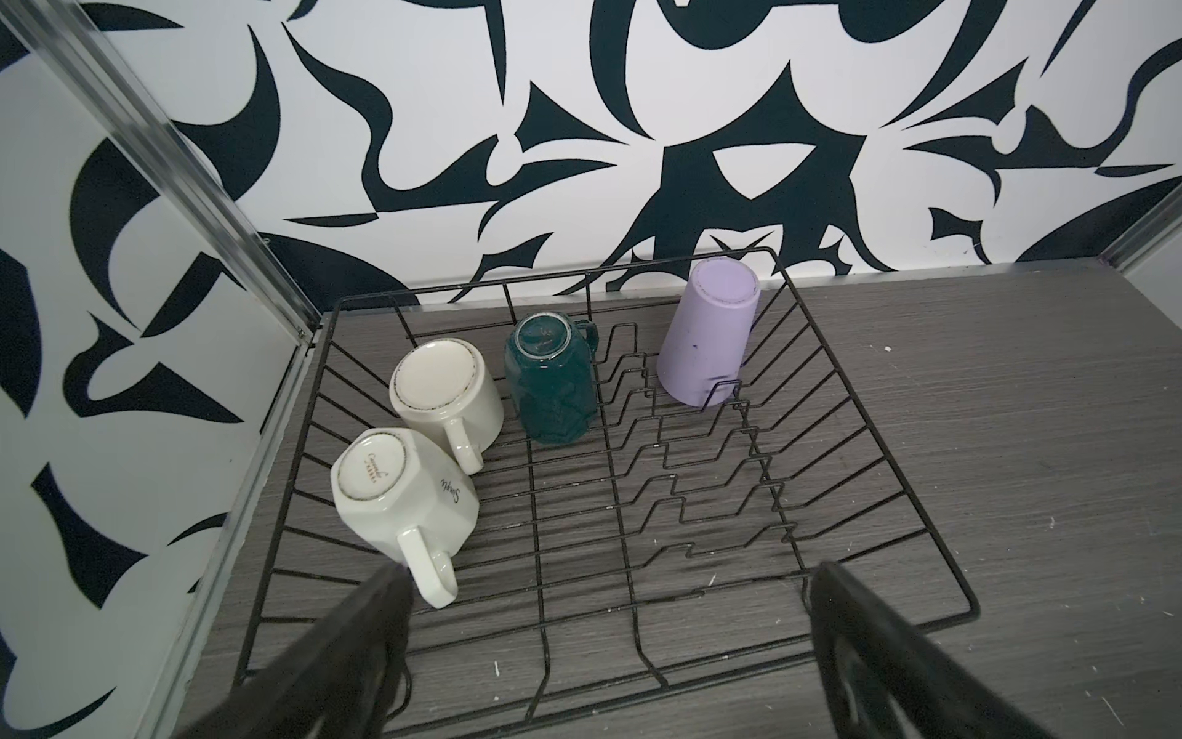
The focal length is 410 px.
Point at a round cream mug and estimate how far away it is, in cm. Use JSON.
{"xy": [444, 395], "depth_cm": 33.9}
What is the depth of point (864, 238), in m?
0.576
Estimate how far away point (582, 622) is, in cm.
34.1
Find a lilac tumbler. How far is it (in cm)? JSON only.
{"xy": [706, 334], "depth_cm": 37.6}
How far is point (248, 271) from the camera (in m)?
0.479
